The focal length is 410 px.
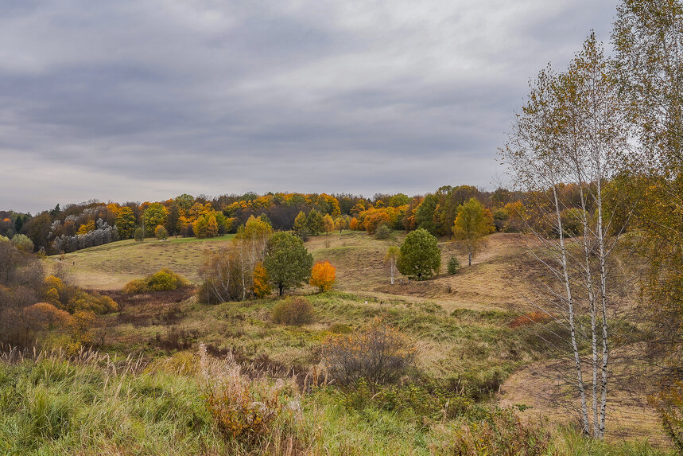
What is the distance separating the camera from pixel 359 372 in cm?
1377

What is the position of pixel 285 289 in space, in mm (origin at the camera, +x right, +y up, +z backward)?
(-6540, -6937, -44837)

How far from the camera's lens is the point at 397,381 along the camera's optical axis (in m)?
14.5

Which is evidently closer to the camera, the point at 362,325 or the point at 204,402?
the point at 204,402

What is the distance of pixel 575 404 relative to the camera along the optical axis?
15544mm

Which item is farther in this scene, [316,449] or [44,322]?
[44,322]

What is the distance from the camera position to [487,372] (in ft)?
64.0

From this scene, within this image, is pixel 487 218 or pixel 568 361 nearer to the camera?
pixel 568 361

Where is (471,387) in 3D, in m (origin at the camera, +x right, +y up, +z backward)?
(5.14, -6.48, -16.79)

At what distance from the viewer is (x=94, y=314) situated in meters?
28.4

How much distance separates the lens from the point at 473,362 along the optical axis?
832 inches

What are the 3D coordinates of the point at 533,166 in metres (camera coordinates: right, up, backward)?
(5.01, 1.59, -11.49)

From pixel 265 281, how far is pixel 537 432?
4000 cm

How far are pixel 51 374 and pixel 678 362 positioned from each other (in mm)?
13720

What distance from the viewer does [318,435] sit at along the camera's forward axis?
436 cm

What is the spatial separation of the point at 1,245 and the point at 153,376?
126ft

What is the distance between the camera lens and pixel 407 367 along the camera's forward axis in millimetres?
15663

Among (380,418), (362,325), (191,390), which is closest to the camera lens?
(191,390)

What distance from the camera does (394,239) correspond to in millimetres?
70854

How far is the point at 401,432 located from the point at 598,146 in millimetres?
8646

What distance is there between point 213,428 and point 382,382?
33.8 ft

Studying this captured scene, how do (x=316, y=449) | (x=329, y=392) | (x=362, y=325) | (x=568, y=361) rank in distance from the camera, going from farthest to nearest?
(x=362, y=325)
(x=568, y=361)
(x=329, y=392)
(x=316, y=449)

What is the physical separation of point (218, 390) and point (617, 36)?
12.8 meters
